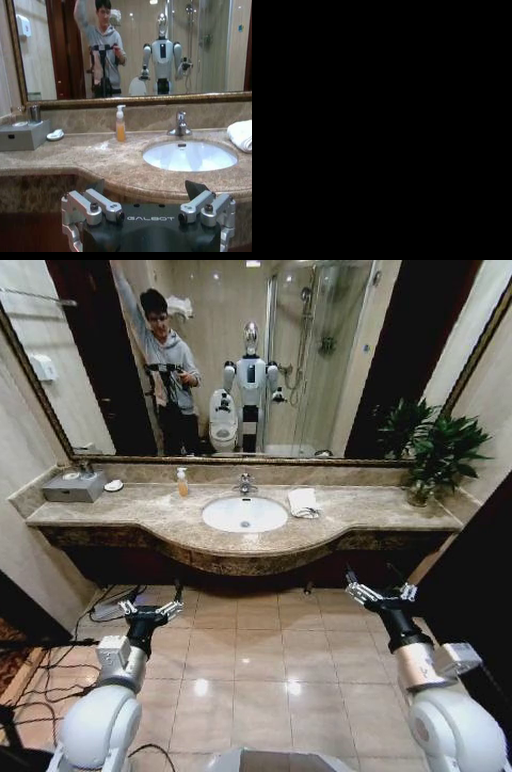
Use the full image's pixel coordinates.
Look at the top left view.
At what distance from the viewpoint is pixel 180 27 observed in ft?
8.884

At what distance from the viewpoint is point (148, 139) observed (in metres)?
0.833

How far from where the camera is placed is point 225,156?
670mm

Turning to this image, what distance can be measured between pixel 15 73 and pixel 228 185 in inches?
40.92

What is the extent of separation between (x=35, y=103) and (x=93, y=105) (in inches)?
12.59

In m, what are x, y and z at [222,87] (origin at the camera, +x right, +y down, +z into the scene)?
(1.410, -0.423, 2.396)

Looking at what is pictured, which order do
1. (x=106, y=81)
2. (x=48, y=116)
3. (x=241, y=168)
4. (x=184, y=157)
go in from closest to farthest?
(x=241, y=168) < (x=184, y=157) < (x=48, y=116) < (x=106, y=81)

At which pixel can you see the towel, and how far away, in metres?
(248, 137), 0.661 metres

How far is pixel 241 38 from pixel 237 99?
4.916 feet

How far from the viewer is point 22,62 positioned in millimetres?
949

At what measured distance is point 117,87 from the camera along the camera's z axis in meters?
1.862

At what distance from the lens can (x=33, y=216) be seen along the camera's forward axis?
0.769 meters

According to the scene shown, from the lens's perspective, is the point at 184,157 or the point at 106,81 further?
the point at 106,81

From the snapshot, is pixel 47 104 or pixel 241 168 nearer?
pixel 241 168

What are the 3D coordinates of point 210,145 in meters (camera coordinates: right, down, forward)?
(0.387, 0.067, 0.759)

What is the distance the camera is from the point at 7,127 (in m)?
0.848

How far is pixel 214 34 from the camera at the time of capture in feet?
8.608

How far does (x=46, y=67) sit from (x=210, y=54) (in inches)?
96.65
